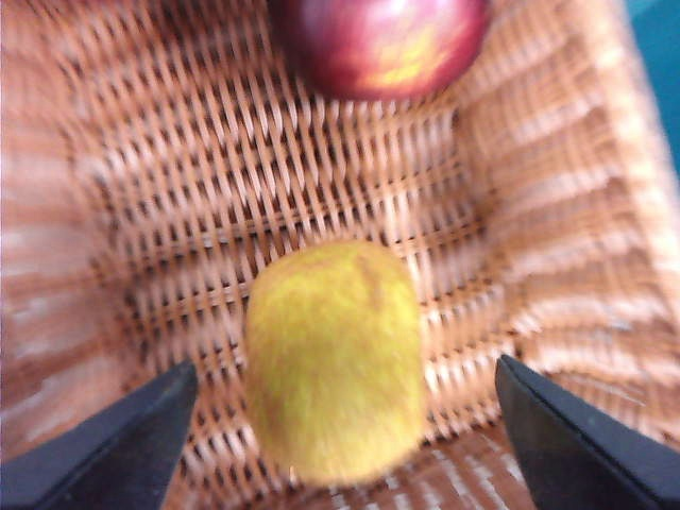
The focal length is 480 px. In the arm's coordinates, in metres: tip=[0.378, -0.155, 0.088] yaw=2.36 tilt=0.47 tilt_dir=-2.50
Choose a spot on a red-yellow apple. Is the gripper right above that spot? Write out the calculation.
Red-yellow apple: at (377, 44)
Spot straight below the gripper: (351, 370)
Offset right in the picture ~ 0.009 m
Offset up in the picture ~ 0.089 m
Picture right, in the arm's axes = (cos(yaw), sin(yaw)) = (cos(2.36), sin(2.36)) = (-0.710, 0.704)
Picture up, in the arm's axes = (-sin(yaw), cos(yaw)) = (-0.704, -0.710)
Move = offset right * picture right + offset up * picture up = 0.009 * (-0.710, 0.704) + 0.089 * (-0.704, -0.710) = (-0.069, -0.057) m
Goal = tip + move = (0.378, -0.155) + (-0.069, -0.057) = (0.309, -0.212) m
Length of the move = sqrt((-0.069)**2 + (-0.057)**2) = 0.089 m
Lined up (within 0.02 m)? 0.089 >= 0.02, so no
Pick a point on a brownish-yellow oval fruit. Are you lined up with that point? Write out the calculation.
Brownish-yellow oval fruit: at (335, 362)
Spot straight below the gripper: (351, 370)
Offset right in the picture ~ -0.004 m
Offset up in the picture ~ 0.002 m
Picture right, in the arm's axes = (cos(yaw), sin(yaw)) = (cos(2.36), sin(2.36)) = (-0.710, 0.704)
Picture up, in the arm's axes = (-sin(yaw), cos(yaw)) = (-0.704, -0.710)
Move = offset right * picture right + offset up * picture up = -0.004 * (-0.710, 0.704) + 0.002 * (-0.704, -0.710) = (0.001, -0.004) m
Goal = tip + move = (0.378, -0.155) + (0.001, -0.004) = (0.379, -0.159) m
Length of the move = sqrt(0.001**2 + (-0.004)**2) = 0.004 m
Lined up (within 0.02 m)? 0.004 < 0.02, so yes
